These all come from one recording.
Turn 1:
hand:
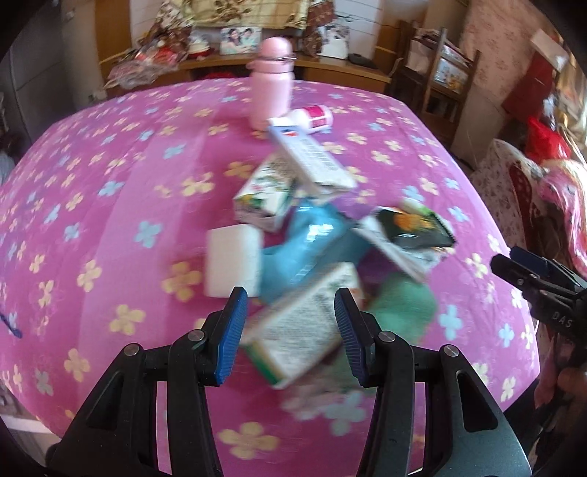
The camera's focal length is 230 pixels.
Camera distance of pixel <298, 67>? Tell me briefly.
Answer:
Depth: 108.0cm.
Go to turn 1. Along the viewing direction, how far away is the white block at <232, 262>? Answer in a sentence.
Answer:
It's about 17.3cm away.
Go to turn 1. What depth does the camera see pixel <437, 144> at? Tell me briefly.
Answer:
45.4cm or so.
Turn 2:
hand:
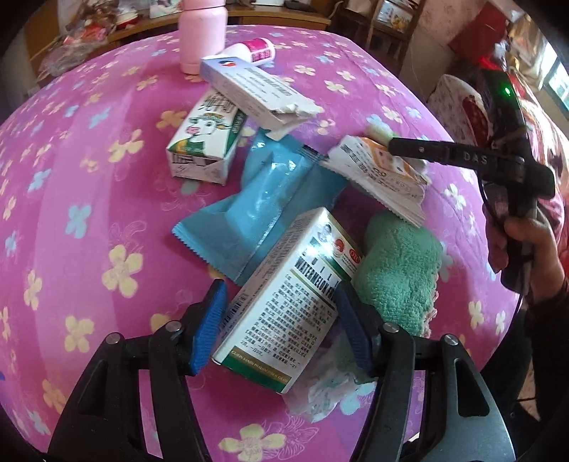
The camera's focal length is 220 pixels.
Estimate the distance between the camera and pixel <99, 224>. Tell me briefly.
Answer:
14.1cm from the camera.
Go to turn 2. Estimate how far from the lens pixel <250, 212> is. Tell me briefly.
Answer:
13.8cm or so.
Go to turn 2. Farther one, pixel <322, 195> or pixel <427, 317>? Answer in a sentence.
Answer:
The farther one is pixel <322, 195>.
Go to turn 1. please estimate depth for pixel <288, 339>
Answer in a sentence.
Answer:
I'd say 14.4cm.
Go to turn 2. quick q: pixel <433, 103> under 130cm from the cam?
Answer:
Yes
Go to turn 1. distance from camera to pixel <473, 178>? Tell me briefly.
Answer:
Around 81.9cm.
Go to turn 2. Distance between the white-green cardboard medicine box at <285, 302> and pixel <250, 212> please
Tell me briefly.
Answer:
Approximately 6.2cm.
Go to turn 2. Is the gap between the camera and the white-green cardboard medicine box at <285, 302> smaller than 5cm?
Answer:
No
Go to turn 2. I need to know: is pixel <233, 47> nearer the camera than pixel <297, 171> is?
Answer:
No
